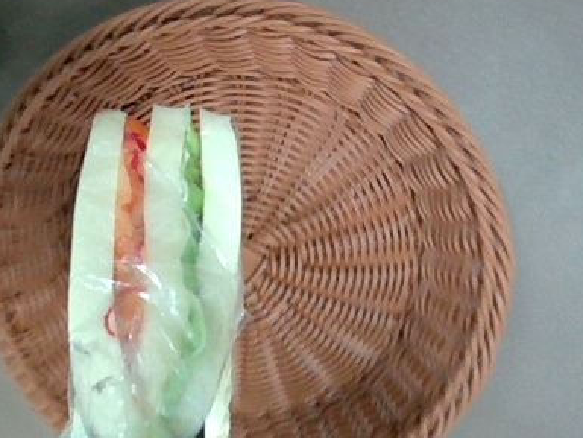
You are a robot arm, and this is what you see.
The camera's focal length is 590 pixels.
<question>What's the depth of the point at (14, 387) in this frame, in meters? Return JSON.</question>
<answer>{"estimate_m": 0.403}</answer>
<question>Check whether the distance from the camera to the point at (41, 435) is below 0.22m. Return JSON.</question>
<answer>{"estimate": false}</answer>
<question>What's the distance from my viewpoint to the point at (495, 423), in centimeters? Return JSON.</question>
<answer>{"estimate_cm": 39.2}</answer>
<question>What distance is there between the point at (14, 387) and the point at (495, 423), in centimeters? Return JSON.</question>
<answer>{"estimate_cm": 32.6}</answer>
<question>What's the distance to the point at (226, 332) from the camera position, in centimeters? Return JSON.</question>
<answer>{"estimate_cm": 15.6}</answer>
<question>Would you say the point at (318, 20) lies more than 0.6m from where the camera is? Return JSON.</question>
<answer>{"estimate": false}</answer>
